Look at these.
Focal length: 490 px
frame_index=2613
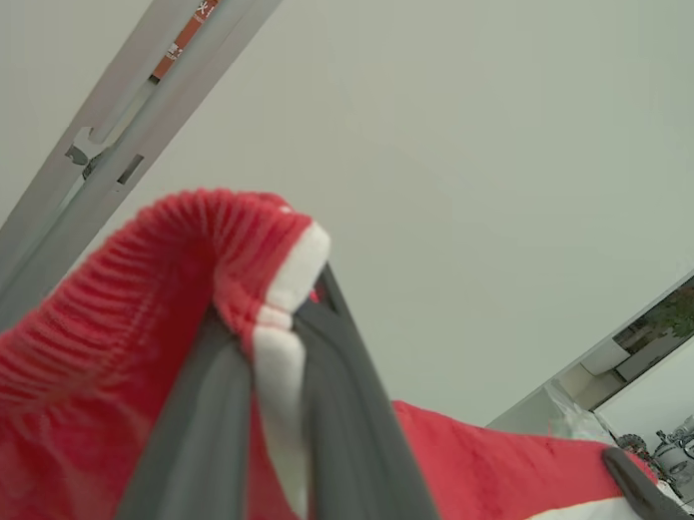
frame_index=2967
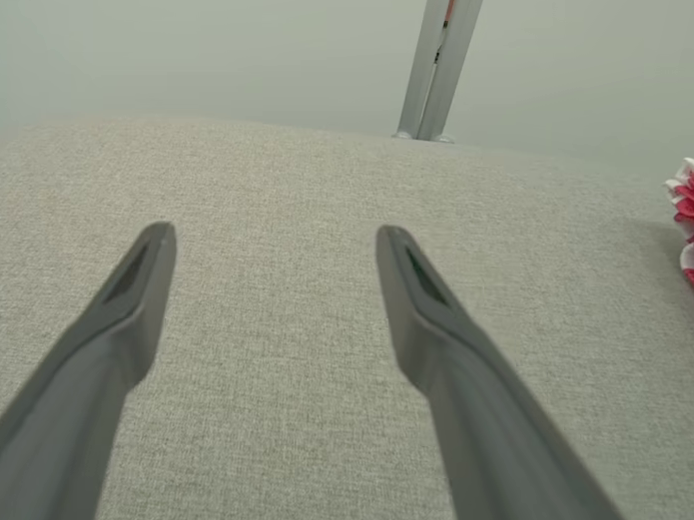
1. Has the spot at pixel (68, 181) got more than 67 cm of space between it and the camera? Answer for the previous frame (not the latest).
No.
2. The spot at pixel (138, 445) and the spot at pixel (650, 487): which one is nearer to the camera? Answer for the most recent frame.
spot at pixel (138, 445)
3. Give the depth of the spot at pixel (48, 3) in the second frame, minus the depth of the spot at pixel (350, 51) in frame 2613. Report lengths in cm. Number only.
19.2
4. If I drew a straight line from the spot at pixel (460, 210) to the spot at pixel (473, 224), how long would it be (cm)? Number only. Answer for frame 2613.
3.9
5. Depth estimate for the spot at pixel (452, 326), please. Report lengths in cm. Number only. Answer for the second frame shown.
8.3
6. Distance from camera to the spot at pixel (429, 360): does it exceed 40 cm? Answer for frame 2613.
Yes.
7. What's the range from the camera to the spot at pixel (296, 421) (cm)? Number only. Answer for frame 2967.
21.9
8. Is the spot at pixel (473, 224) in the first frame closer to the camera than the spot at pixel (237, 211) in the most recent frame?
No.
